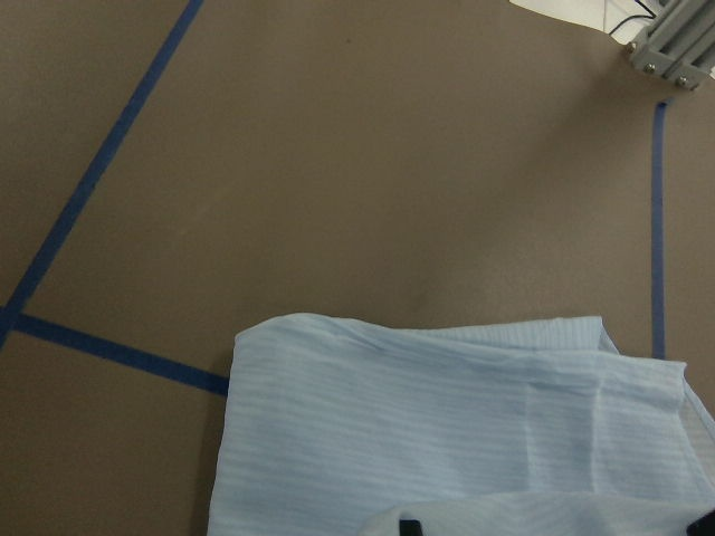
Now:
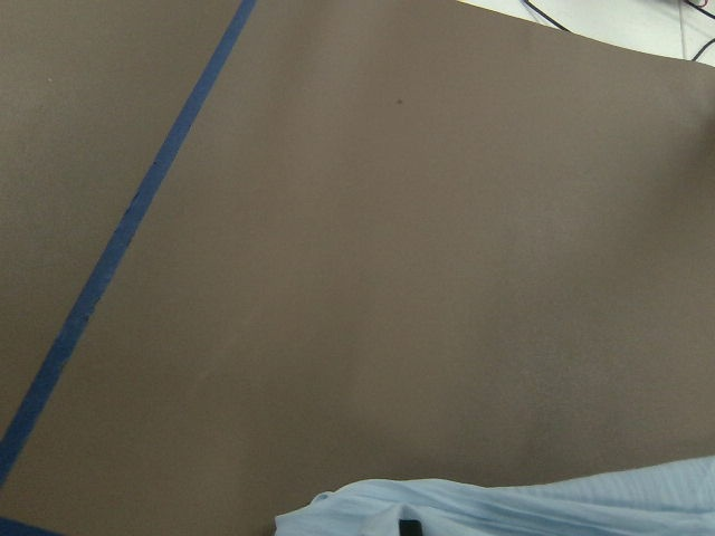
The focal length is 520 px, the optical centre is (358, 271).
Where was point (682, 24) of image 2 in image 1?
[605, 1]
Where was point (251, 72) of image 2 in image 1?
out of view
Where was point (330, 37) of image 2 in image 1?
out of view
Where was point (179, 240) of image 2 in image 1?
[166, 132]
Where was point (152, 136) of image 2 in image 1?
[145, 53]
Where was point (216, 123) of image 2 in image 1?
[197, 46]
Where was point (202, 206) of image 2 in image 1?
[185, 108]
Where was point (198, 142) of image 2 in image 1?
[182, 60]
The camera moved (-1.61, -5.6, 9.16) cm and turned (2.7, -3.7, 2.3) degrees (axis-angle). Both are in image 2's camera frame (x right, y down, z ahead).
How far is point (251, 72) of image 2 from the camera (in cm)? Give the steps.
Same point in image 1: out of view, so can't triangulate
Depth ≈ 33.1 cm
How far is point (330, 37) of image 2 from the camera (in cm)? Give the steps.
Same point in image 1: out of view, so can't triangulate
Depth ≈ 35.2 cm
